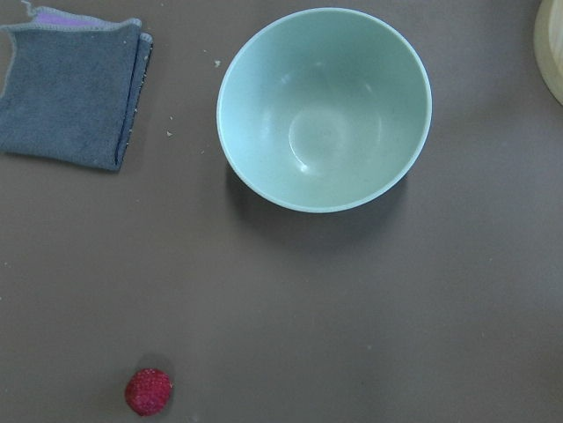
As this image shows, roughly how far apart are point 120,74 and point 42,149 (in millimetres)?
88

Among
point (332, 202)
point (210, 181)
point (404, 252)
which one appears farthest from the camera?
point (210, 181)

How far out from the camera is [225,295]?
0.306m

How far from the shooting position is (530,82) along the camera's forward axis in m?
0.293

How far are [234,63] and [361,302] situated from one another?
0.612ft

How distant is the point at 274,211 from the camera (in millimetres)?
309

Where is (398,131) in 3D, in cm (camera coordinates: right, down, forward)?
(7.7, -5.2, 27.2)

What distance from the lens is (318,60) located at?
29.5cm

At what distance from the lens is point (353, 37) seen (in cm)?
27.3

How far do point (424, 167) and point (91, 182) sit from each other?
0.266 m

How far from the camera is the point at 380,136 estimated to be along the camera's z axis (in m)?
0.290

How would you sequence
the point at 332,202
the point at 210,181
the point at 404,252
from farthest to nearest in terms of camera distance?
the point at 210,181 → the point at 404,252 → the point at 332,202

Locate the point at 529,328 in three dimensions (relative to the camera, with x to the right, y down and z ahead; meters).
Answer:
(0.164, 0.079, 0.271)

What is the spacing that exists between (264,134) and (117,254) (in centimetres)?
15.2

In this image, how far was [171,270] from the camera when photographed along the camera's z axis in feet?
1.036

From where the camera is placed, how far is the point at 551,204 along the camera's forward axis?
0.279 meters

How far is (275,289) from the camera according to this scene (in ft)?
0.987

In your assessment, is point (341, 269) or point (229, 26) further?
point (229, 26)

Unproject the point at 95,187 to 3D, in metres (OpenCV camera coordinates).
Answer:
(-0.155, -0.019, 0.336)

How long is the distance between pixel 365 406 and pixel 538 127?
230 millimetres

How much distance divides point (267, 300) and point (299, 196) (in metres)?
0.085

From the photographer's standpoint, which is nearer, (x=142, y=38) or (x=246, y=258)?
(x=246, y=258)
